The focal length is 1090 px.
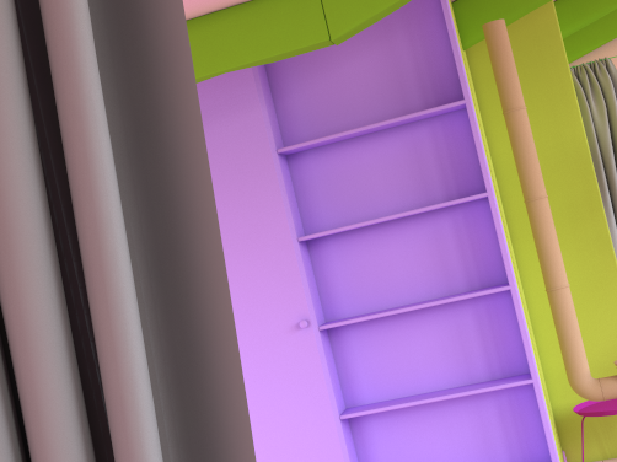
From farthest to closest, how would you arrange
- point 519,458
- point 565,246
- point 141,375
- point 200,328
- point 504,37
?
1. point 565,246
2. point 504,37
3. point 519,458
4. point 200,328
5. point 141,375

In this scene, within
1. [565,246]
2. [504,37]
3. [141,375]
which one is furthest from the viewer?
[565,246]

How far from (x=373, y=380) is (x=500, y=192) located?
7.53 ft

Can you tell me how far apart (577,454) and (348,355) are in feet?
8.15

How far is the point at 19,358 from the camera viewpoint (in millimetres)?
1028

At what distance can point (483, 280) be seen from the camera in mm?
5710

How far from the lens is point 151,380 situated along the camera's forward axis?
114cm

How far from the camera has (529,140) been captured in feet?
20.3

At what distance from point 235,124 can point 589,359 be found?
3245 millimetres

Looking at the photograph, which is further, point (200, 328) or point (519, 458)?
point (519, 458)

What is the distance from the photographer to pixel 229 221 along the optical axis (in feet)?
18.7

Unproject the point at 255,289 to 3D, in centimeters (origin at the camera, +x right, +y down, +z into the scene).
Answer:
(-28, 30, 567)

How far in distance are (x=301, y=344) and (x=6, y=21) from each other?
4.67m

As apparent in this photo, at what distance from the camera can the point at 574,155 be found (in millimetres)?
7528

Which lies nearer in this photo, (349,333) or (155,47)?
(155,47)

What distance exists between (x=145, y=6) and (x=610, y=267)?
6.78 metres

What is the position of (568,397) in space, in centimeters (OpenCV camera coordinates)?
(175, 113, 755)

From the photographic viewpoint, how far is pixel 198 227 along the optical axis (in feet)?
3.48

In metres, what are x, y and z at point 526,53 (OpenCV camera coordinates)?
(1.46, -1.20, 7.58)

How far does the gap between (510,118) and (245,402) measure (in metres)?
5.34

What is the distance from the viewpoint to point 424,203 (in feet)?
18.9

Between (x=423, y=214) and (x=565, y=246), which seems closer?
(x=423, y=214)

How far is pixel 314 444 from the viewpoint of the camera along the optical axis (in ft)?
18.4
